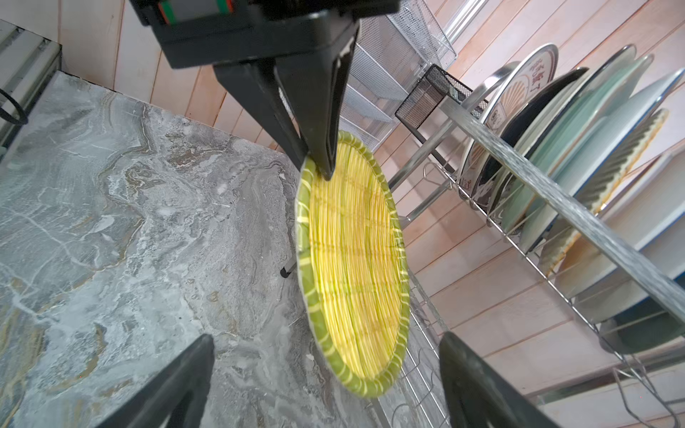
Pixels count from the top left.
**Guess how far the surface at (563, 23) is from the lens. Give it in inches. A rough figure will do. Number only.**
20

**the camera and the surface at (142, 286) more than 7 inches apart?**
Yes

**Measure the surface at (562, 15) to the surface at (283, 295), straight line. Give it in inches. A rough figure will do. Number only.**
31

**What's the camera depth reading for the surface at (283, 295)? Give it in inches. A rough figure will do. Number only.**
15

